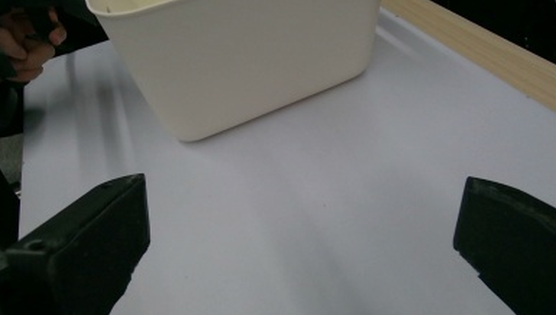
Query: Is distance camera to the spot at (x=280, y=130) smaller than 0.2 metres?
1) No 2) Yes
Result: 1
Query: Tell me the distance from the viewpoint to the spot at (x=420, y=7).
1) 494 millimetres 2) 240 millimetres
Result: 1
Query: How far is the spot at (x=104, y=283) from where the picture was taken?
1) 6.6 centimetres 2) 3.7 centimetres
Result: 1
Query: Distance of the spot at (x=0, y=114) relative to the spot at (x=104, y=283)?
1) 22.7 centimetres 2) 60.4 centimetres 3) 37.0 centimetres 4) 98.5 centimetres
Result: 3
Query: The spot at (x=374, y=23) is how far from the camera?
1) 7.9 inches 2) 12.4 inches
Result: 2
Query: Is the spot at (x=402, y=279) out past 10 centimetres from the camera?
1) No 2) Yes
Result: 2
